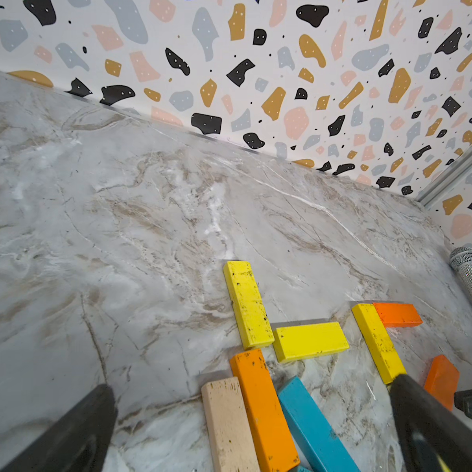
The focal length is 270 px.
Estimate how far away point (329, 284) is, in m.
0.37
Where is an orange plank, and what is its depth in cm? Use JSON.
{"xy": [272, 436], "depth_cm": 20.8}
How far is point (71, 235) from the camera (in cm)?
25.2
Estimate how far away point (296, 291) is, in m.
0.33
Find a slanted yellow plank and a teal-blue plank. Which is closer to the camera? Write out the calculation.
Slanted yellow plank: at (377, 338), depth ≈ 32.2 cm
Teal-blue plank: at (324, 451), depth ≈ 21.7 cm
Depths: 21.7 < 32.2
Closer: teal-blue plank
